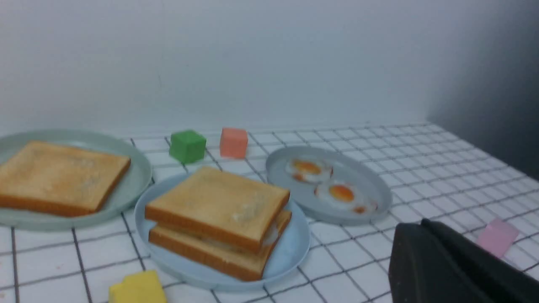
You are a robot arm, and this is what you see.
Query: To pick up the pink cube seen at column 233, row 146, how wide is it across? (in m) Use a full sentence.
Result: The pink cube seen at column 233, row 146 measures 0.039 m across.
Query: How far are the pink cube seen at column 233, row 146 and the top slice seen at column 225, row 206 from each other? (in m) Use a full sentence.
Result: distance from the pink cube seen at column 233, row 146 to the top slice seen at column 225, row 206 is roughly 0.184 m
Query: Which one is more in the foreground, the top slice seen at column 225, row 206 or the pink cube seen at column 233, row 146? Use a full sentence.
Result: Comparing the top slice seen at column 225, row 206 and the pink cube seen at column 233, row 146, the smaller distance from the camera belongs to the top slice.
